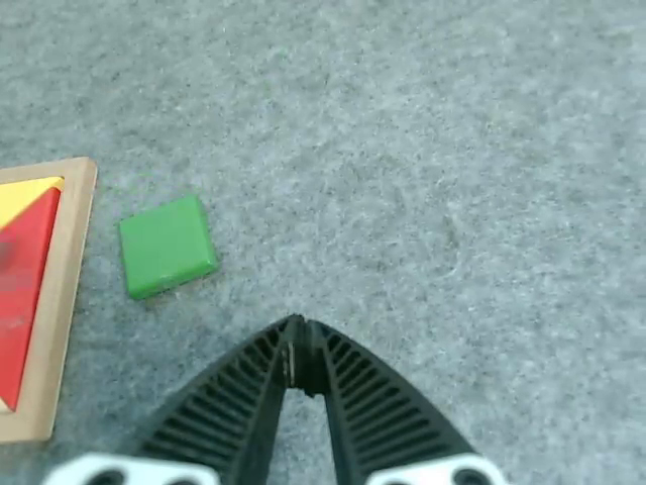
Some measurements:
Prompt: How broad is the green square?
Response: Close to 3.5 cm.

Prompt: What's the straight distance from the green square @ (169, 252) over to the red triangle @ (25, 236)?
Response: It comes to 6.7 cm.

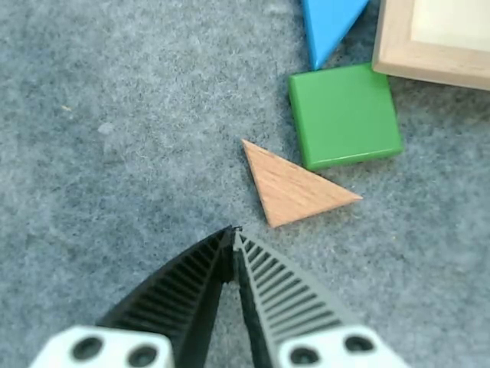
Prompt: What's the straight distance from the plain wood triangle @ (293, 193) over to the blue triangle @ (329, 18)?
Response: It comes to 6.6 cm.

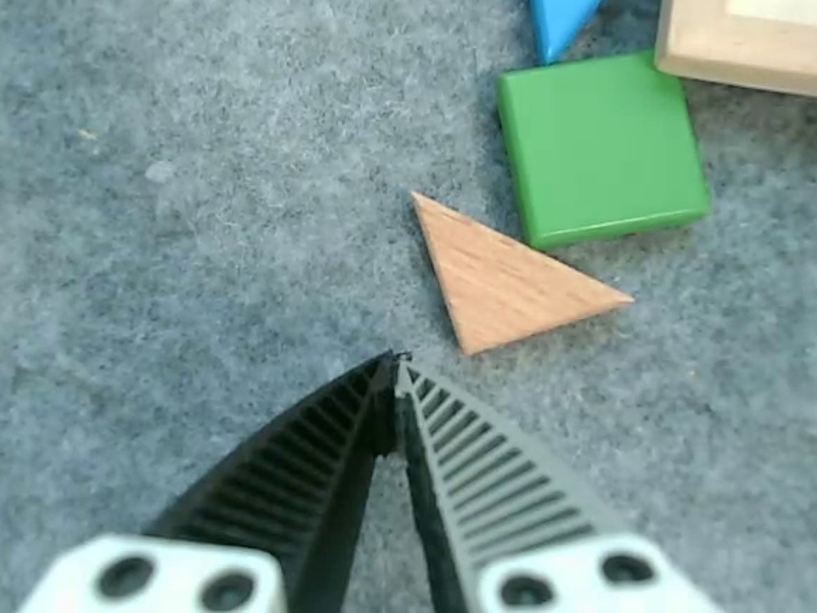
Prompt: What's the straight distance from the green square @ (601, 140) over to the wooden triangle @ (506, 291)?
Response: It comes to 3.5 cm.

